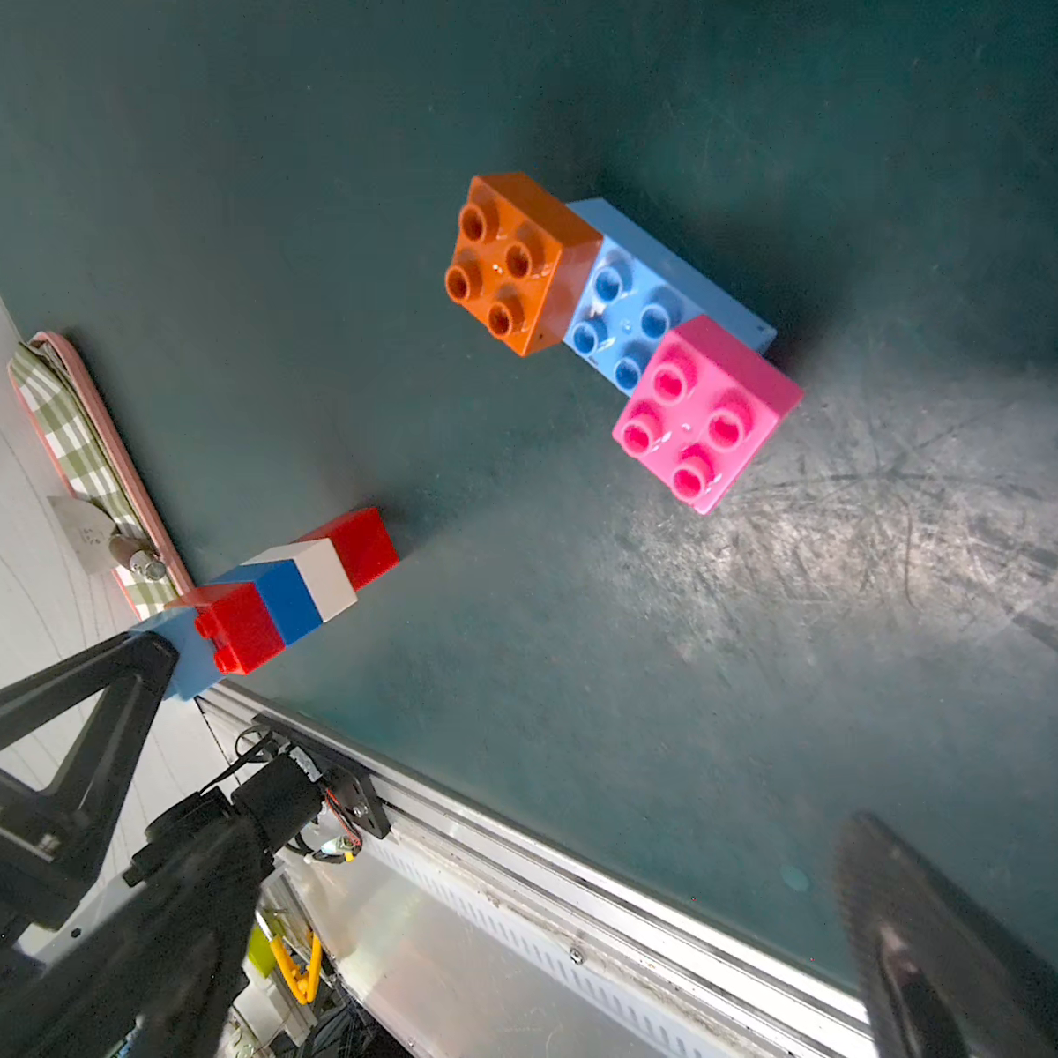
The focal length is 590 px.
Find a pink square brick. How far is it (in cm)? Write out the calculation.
Location: (707, 413)
Opposite edges: (646, 368), (755, 455)
Size in the image = √((755 - 646)² + (455 - 368)²) = 139 px
Physical size ≈ 3.1 cm
Depth = focal length × physical size / size in the image = 590 × 3.1 / 139 = 13.2 cm
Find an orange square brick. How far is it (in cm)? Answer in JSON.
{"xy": [519, 261], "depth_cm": 15.5}
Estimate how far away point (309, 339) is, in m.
0.294
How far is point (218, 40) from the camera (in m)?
0.251
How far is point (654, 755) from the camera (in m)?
0.255
